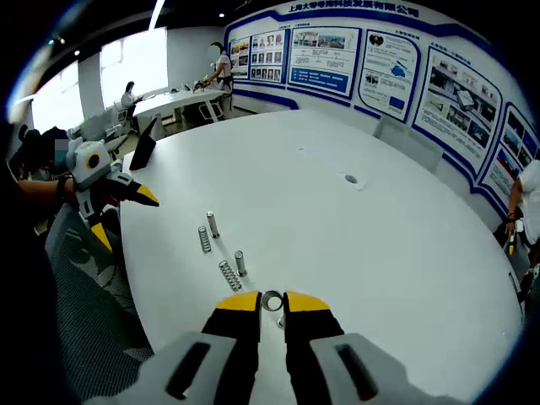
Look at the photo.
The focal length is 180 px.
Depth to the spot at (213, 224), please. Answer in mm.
Approx. 289 millimeters.

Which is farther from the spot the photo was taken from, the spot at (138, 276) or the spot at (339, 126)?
The spot at (339, 126).

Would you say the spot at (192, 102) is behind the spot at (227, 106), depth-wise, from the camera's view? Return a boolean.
False

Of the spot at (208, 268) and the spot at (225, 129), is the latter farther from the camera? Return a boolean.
True

